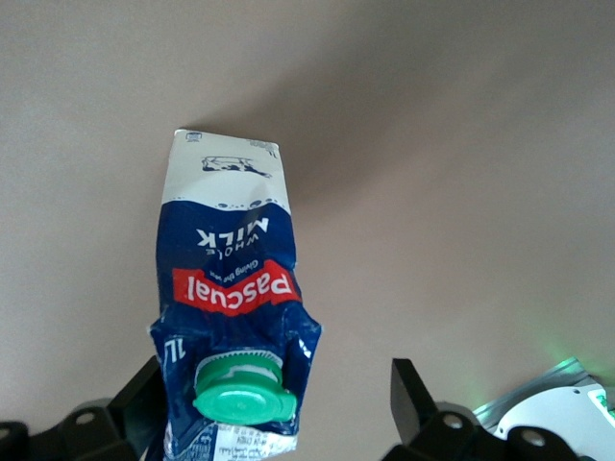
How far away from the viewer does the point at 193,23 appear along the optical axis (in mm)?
226

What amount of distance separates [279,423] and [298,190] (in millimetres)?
193

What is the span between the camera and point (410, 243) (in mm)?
351

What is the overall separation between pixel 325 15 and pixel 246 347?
8.29 inches

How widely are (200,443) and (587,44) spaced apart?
354 mm

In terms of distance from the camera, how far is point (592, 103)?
298 millimetres

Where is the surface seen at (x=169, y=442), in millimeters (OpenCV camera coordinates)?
(-50, 74, 130)

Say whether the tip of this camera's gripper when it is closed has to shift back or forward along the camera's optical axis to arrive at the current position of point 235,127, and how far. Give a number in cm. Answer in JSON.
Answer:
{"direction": "forward", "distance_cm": 10.2}

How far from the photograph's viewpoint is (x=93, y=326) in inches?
13.65

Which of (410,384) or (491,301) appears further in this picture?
(491,301)

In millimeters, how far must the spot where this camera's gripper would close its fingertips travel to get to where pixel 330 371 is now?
299

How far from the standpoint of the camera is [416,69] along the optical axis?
0.861 feet

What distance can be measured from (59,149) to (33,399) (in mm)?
294

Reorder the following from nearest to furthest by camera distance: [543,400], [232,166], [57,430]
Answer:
[57,430] < [232,166] < [543,400]

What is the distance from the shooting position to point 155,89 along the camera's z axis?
244 mm

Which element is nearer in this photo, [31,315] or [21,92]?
[21,92]

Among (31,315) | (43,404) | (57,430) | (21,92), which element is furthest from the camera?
(43,404)

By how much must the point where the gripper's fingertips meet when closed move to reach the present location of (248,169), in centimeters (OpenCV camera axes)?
(-2.3, -9.5, 4.3)

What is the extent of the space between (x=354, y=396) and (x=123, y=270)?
12.74 inches

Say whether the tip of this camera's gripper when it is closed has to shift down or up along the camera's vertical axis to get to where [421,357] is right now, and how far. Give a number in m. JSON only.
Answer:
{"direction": "down", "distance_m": 0.095}

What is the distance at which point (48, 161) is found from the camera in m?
0.258

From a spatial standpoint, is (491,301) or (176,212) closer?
(176,212)

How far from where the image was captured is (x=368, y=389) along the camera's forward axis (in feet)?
1.556

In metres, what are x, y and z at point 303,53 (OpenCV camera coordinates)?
(-0.004, -0.118, 0.245)

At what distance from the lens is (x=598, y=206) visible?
361 millimetres

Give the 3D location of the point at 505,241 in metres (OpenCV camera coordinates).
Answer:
(0.195, 0.009, 0.368)

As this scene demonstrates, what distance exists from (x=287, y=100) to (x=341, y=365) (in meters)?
0.311
